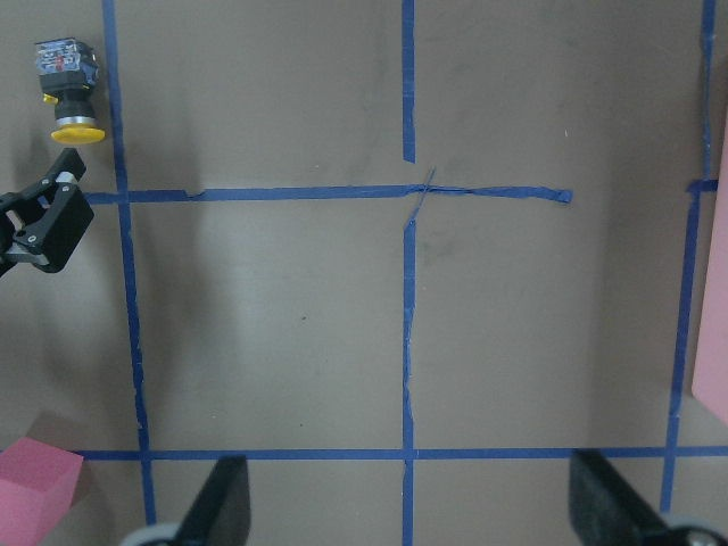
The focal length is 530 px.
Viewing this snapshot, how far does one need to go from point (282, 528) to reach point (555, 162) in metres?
0.412

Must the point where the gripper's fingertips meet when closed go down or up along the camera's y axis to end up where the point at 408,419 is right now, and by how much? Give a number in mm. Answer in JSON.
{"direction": "down", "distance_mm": 72}

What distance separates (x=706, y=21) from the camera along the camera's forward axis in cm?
41.2

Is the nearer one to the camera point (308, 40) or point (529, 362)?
point (308, 40)

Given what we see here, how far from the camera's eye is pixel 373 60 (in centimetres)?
42.5

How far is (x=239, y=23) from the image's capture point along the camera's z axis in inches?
16.66

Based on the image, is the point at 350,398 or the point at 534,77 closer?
the point at 534,77

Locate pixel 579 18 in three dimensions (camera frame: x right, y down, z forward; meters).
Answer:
(0.169, -0.202, 0.414)

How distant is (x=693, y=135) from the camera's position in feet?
1.400

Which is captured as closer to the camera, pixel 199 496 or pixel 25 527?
pixel 199 496

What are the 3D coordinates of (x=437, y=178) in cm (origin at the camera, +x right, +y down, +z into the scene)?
(6.0, -8.0, 43.9)

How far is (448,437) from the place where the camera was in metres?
0.477

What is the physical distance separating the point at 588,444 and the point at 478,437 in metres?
0.099

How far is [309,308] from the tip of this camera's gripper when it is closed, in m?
0.308

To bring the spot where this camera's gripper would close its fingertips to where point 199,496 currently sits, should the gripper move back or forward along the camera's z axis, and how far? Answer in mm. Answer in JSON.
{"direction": "back", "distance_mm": 37}

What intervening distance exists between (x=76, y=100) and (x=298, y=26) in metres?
0.184

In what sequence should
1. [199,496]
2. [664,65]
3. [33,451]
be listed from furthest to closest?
[33,451]
[664,65]
[199,496]

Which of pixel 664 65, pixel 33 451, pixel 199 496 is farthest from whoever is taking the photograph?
pixel 33 451

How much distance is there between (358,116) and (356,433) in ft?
0.913

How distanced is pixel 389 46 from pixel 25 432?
0.476m

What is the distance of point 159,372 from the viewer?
475mm

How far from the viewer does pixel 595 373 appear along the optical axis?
0.463m

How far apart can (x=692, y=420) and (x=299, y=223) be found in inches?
15.27

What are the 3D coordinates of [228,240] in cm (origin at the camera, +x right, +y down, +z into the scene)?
(-11.8, -2.9, 45.3)

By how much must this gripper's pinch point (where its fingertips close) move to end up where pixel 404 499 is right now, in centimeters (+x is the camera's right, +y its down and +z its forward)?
(2.4, 15.1, 32.9)

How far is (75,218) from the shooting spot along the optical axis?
14.26 inches

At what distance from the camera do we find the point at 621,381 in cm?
46.3
